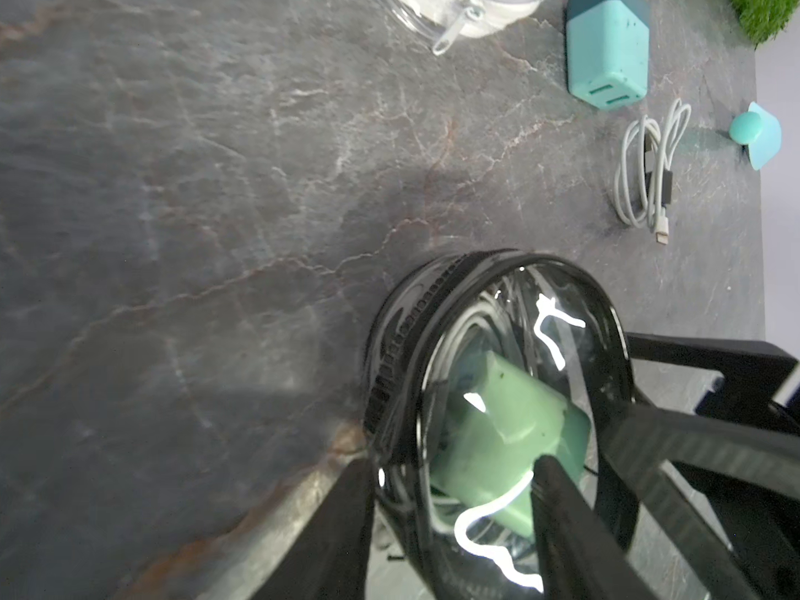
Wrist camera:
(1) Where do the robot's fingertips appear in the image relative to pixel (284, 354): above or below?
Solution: below
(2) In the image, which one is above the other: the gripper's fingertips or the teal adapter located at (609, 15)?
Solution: the teal adapter located at (609, 15)
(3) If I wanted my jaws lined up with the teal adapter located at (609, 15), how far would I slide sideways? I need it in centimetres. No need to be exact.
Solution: 7 centimetres to the right
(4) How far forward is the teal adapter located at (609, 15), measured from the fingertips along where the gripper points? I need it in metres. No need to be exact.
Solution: about 0.14 metres
